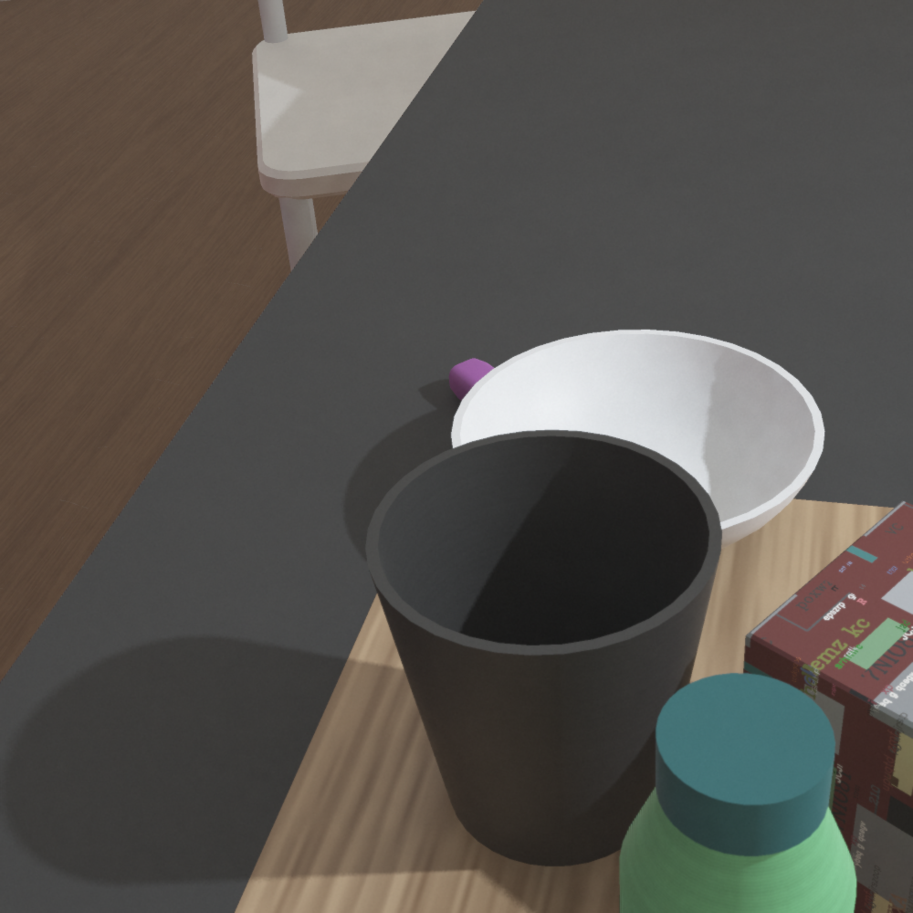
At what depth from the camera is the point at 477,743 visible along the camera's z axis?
1.070 feet

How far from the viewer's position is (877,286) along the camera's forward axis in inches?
23.08

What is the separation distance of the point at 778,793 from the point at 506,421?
27.7 centimetres

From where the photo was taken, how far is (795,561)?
1.463 ft

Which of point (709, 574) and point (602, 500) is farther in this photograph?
point (602, 500)

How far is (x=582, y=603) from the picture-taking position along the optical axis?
1.255 feet

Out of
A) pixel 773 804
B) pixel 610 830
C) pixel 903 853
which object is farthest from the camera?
pixel 610 830

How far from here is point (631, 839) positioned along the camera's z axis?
255 millimetres

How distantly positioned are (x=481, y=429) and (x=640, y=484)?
13.0 cm

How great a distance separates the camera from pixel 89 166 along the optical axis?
2.54m

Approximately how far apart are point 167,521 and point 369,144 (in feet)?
3.01

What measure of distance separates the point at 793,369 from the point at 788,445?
8.4 centimetres

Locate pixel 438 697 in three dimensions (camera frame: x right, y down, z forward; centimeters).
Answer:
(-0.4, 5.7, 32.3)

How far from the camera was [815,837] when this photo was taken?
9.29 inches

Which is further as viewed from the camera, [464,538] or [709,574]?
[464,538]

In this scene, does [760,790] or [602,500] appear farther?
[602,500]

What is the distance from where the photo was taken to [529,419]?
0.50 metres

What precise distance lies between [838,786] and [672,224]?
38.0cm

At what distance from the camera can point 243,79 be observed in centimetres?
285.0

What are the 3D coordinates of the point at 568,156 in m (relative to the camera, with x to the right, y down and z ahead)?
(0.059, -0.158, 0.721)

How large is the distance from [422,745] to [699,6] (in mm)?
652

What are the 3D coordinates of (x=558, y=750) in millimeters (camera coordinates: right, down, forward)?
(24, 68, 320)

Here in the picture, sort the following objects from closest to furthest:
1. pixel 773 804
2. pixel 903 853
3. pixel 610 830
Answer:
pixel 773 804 < pixel 903 853 < pixel 610 830
